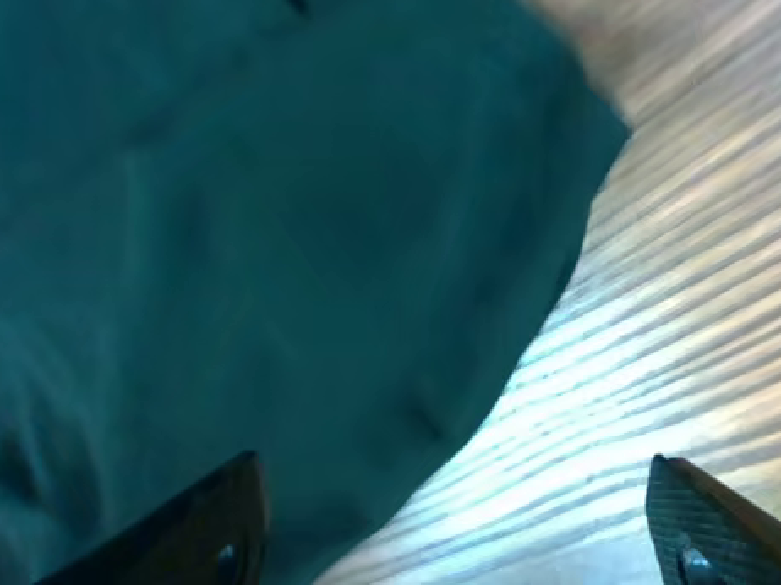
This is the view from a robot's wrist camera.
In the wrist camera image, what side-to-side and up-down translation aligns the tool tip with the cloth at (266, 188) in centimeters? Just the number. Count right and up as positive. [-7.2, 2.1]
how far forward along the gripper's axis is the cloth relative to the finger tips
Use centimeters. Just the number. 11.4
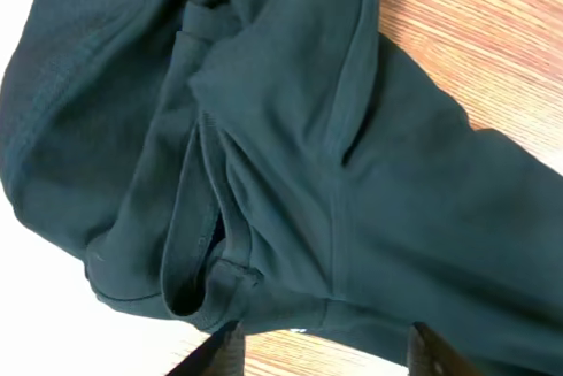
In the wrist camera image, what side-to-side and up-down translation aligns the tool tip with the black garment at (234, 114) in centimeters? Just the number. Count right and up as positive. [-4.9, 3.0]
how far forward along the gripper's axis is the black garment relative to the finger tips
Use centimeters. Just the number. 12.7
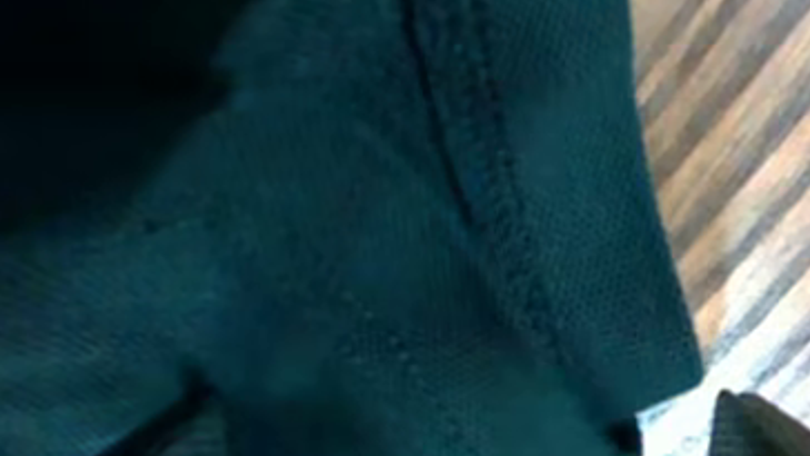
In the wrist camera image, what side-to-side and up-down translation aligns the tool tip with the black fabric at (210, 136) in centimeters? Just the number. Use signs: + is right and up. [-3.0, 4.0]
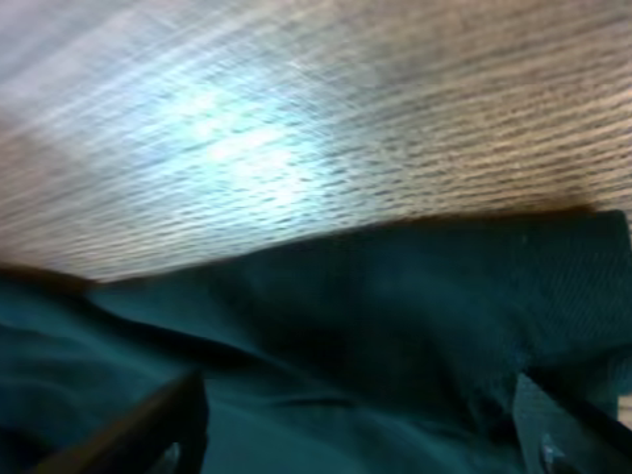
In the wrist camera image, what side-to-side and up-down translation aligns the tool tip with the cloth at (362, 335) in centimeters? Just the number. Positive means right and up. [-0.2, 0.1]
